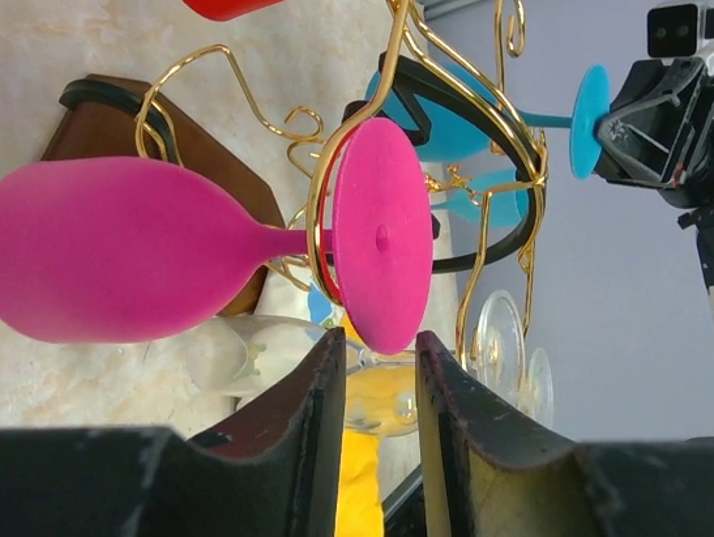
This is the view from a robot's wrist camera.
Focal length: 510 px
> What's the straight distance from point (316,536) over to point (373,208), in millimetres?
Just about 91 mm.
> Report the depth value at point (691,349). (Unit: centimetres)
Looks like 75.1 cm.
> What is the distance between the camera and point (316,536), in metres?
The camera is 0.080 m from point (316,536).
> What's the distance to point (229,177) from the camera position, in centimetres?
Roughly 45.8 cm.
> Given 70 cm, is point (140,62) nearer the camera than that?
Yes
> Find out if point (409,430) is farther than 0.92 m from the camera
No
